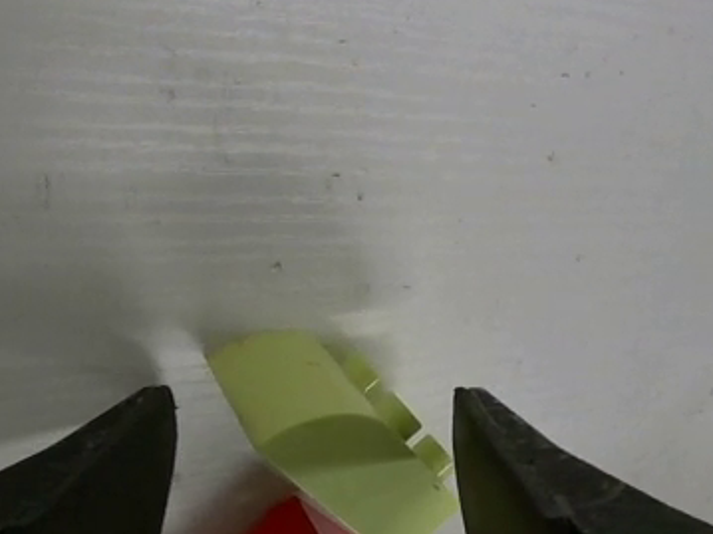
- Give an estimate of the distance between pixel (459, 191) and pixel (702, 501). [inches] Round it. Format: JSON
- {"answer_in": 6}
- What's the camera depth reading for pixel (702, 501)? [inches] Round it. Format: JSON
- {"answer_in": 10}
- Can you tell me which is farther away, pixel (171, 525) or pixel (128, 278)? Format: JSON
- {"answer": "pixel (171, 525)"}
